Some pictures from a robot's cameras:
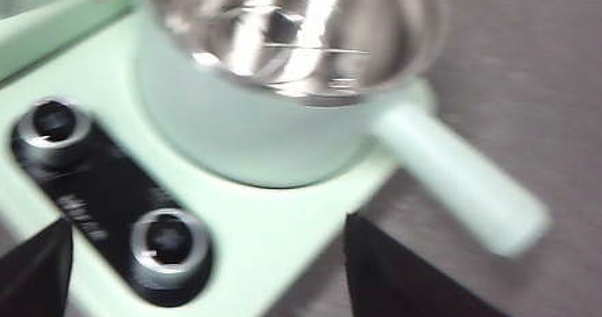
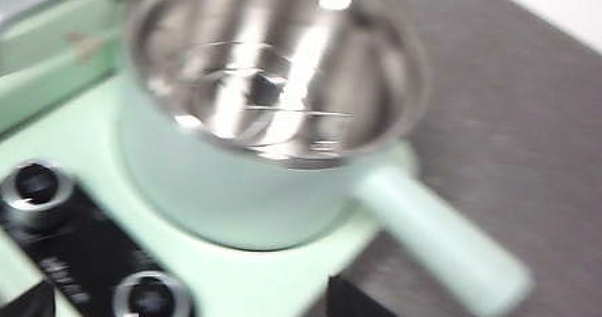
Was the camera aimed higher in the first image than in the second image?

No.

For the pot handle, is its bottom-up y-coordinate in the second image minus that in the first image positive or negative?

Negative.

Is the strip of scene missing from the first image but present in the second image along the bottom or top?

Top.

